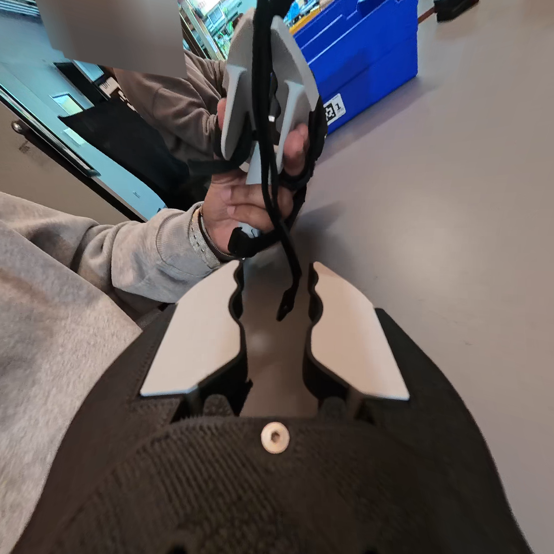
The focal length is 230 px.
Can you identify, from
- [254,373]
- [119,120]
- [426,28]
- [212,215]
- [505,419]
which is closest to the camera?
[505,419]

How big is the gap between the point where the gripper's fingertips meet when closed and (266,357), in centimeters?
9.4

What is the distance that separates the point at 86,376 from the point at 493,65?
1.842 ft

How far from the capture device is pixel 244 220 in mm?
197

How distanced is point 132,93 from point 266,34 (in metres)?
0.931

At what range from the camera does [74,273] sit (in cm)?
28.6

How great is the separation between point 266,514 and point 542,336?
15.6cm

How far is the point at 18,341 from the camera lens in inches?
8.60

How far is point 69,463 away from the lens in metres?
0.049

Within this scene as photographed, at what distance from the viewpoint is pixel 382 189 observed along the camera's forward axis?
24.8 cm

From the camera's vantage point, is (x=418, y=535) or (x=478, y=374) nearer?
(x=418, y=535)

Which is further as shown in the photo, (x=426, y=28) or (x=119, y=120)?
(x=119, y=120)

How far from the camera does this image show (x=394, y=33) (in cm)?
31.3

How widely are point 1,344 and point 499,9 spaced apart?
2.435 feet

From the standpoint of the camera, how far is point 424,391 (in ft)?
0.212

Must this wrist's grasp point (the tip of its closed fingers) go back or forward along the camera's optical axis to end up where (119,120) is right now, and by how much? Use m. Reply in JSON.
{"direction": "forward", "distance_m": 0.880}

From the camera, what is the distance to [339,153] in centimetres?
34.7

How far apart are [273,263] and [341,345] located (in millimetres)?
202

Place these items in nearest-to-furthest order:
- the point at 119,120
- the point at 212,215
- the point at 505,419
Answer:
the point at 505,419, the point at 212,215, the point at 119,120

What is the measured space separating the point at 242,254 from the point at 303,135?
0.345 ft

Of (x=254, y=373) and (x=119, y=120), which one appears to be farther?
(x=119, y=120)

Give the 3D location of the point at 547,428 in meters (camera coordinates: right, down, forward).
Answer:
(0.116, 0.065, 0.100)

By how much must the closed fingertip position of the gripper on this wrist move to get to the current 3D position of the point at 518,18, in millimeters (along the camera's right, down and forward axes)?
(311, -325, 153)

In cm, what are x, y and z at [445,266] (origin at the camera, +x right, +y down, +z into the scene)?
(11.9, -0.7, 16.4)

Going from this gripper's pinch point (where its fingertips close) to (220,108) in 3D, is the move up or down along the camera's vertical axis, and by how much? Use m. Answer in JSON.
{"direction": "up", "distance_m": 0.110}

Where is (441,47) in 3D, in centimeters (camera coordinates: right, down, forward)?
(26.3, -36.7, 37.2)

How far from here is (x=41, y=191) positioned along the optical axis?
3062 millimetres
